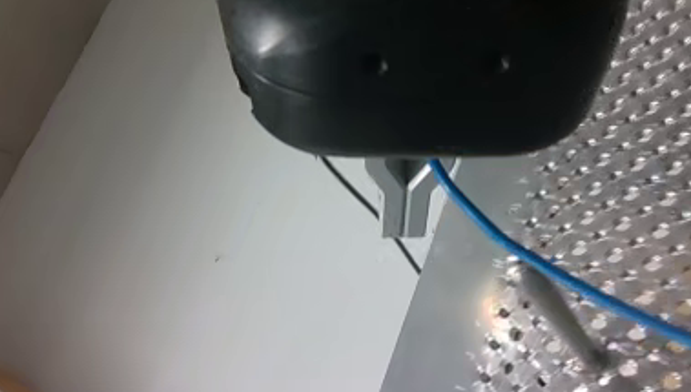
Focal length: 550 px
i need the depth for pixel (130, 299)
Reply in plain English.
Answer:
The photo places pixel (130, 299) at a depth of 150 centimeters.
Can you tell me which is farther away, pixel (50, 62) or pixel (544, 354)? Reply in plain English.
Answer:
In terms of distance to the camera, between pixel (50, 62) and pixel (544, 354) the larger belongs to pixel (50, 62).
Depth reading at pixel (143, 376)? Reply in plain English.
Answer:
From the lens, pixel (143, 376) is about 136 centimeters away.
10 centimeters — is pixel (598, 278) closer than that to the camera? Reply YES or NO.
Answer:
NO
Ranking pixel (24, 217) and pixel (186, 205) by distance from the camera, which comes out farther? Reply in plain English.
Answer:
Of pixel (24, 217) and pixel (186, 205), the one with the larger depth is pixel (24, 217).
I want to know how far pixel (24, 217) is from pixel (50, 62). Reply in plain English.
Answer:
The straight-line distance between pixel (24, 217) and pixel (50, 62) is 61 centimeters.
